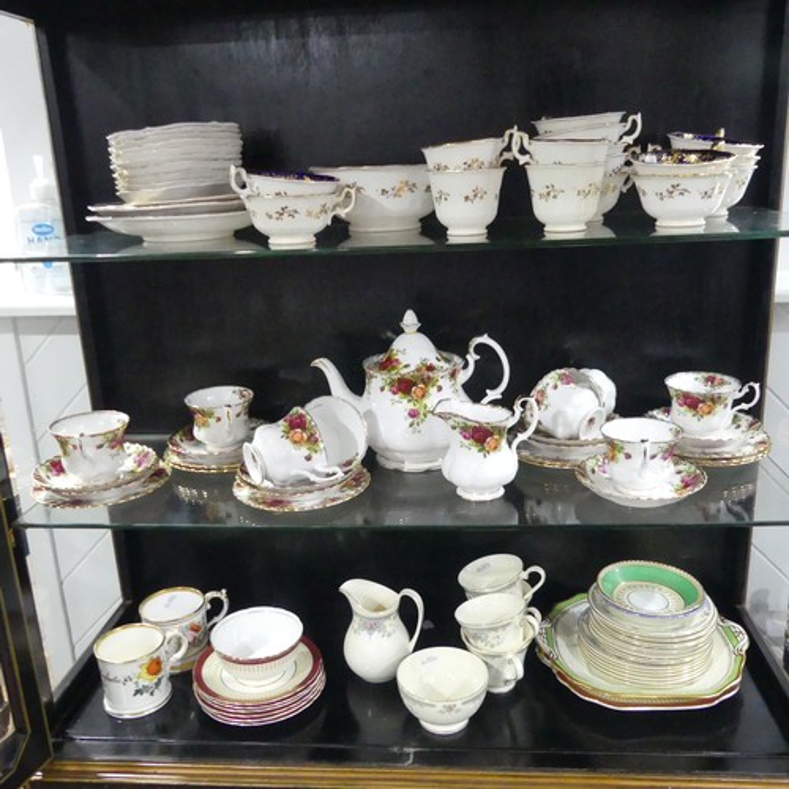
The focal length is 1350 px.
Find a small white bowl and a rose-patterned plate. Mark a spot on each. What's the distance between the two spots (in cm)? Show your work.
Small white bowl: pixel (385, 196), depth ≈ 155.5 cm
Rose-patterned plate: pixel (101, 494), depth ≈ 163.7 cm
Gap across the image ≈ 49.3 cm
Depth gap = 163.7 − 155.5 = 8.2 cm
Total distance = √(gap across the image² + depth gap²) = √(49.3² + 8.2²) = 50.0 cm
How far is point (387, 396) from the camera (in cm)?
162.3
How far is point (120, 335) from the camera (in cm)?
179.0
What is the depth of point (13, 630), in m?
1.598
